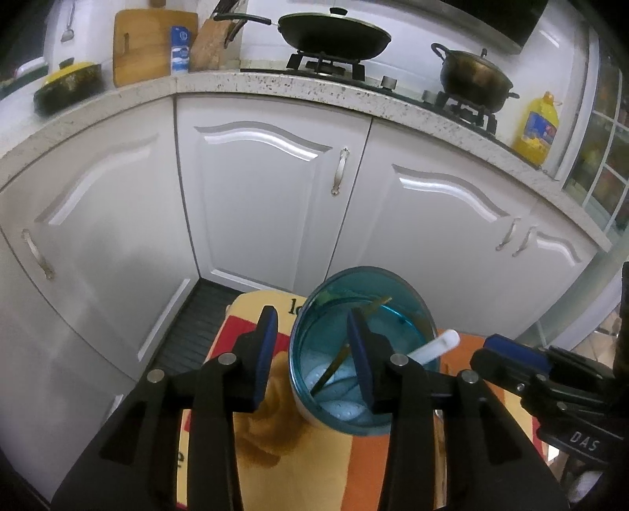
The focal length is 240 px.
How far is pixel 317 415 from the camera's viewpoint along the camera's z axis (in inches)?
5.14

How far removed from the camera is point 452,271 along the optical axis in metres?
0.58

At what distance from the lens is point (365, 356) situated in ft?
0.28

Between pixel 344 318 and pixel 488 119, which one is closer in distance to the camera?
pixel 344 318

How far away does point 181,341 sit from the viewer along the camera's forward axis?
0.71 metres

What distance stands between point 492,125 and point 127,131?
0.99m

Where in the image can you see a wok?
(334,33)

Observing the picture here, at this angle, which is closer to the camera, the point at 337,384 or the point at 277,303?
the point at 337,384

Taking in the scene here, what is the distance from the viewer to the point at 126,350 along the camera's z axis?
0.48m

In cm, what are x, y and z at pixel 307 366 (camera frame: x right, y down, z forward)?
(-0.3, 8.4, 17.4)

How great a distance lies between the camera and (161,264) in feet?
1.98

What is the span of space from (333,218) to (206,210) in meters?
0.36

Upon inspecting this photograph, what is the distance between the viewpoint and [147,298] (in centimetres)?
56.0

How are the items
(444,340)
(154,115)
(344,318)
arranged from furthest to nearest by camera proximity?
(154,115) > (344,318) > (444,340)

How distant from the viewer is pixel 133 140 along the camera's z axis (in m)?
0.35

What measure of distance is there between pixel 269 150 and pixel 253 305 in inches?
13.24

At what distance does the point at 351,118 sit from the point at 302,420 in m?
0.48

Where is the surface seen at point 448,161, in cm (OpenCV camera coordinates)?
(27.6, -19.3, 40.3)
